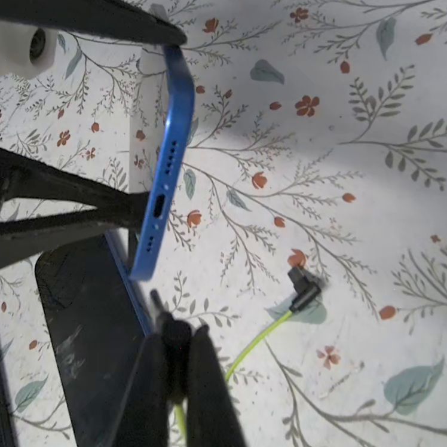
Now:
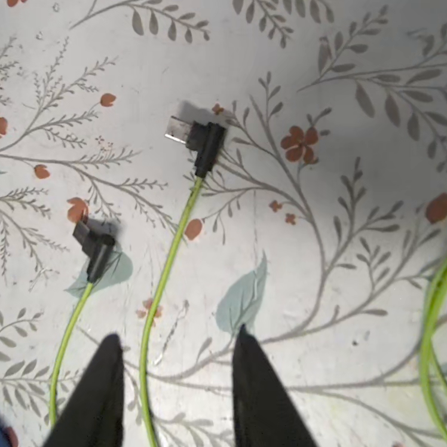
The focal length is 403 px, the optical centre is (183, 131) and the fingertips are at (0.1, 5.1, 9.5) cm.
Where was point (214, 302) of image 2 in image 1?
[386, 374]
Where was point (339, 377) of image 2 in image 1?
out of view
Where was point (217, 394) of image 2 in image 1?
out of view
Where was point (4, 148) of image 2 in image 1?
[257, 196]
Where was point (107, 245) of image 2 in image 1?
[315, 291]
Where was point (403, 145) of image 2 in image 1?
out of view
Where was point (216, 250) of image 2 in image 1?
[401, 336]
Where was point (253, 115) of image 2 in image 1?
out of view
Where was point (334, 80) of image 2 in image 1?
out of view
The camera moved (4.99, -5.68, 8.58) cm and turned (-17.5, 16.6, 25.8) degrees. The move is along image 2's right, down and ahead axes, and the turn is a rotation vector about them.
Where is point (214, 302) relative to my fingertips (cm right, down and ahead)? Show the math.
Match in image 1: (386, 374)
Lens distortion: small
Without the rotation = (386, 374) rotated by (17.5, -16.6, -25.8) degrees = (289, 150)
Disparity in y = 150 − 302 = -152 px
Pixels from centre = 150 − 131 = 19 px
Depth = (focal length × move down − pixels from centre × move ahead) / disparity = (403 × (-5.68) − 19 × 8.58) / (-152) = (-2289.04 − 163.02) / (-152) = -2452.06 / (-152) = 16.1 cm
Right of the camera ≈ 1.2 cm
Down from the camera ≈ 6.4 cm
Offset = (right, down, depth) − fingertips = (1.2, 6.4, 16.1) − (0.1, 5.1, 9.5) = (1.1, 1.3, 6.6) cm
Is that point where the fingertips would close? no
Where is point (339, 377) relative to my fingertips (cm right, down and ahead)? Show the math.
Match in image 1: out of view, so can't triangulate
Depth ≈ 14.0 cm
Right of the camera ≈ 5.5 cm
Down from the camera ≈ 8.0 cm
Offset = (right, down, depth) − fingertips = (5.5, 8.0, 14.0) − (0.1, 5.1, 9.5) = (5.4, 2.9, 4.5) cm
Is that point where the fingertips would close? no
